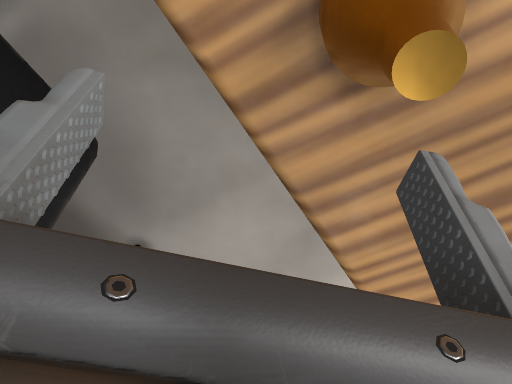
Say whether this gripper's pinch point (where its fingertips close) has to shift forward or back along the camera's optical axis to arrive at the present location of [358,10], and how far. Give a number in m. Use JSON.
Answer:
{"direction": "forward", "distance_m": 0.094}

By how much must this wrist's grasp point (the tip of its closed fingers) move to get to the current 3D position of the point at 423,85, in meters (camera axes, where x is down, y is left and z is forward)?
(-0.035, -0.083, 0.065)

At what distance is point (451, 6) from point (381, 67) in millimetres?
52

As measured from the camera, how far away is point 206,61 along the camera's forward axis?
32.6 centimetres

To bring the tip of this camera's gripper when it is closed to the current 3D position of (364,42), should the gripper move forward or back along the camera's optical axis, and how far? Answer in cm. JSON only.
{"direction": "forward", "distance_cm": 9.2}

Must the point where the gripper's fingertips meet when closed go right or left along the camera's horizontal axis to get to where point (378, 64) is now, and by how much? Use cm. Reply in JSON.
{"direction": "right", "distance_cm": 6.7}

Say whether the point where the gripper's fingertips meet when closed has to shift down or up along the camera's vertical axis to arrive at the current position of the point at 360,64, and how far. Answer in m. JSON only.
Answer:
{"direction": "up", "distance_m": 0.058}

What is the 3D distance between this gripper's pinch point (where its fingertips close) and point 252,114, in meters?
0.20

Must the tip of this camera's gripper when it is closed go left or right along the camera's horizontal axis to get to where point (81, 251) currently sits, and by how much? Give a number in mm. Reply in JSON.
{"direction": "left", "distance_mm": 28}

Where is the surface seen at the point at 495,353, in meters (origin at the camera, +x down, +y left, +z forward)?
(0.025, -0.038, 0.067)

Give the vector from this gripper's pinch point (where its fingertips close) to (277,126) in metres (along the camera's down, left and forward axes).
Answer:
(-0.035, -0.016, 0.205)

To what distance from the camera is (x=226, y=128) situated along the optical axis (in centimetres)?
131.9

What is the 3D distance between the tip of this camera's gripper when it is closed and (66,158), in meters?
0.07

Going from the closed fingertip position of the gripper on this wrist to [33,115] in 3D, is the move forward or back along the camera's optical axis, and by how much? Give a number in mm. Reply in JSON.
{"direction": "back", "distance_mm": 44}

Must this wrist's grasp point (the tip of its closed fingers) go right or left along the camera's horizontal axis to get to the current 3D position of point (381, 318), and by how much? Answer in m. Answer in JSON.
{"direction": "right", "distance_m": 0.017}

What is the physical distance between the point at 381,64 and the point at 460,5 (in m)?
0.07

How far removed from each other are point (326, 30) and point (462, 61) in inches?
3.78

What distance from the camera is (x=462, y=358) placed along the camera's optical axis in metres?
0.06

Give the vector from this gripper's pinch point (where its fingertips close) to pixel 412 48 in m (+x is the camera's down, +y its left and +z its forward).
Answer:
(-0.050, -0.073, 0.054)

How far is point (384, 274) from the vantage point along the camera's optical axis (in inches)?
18.14
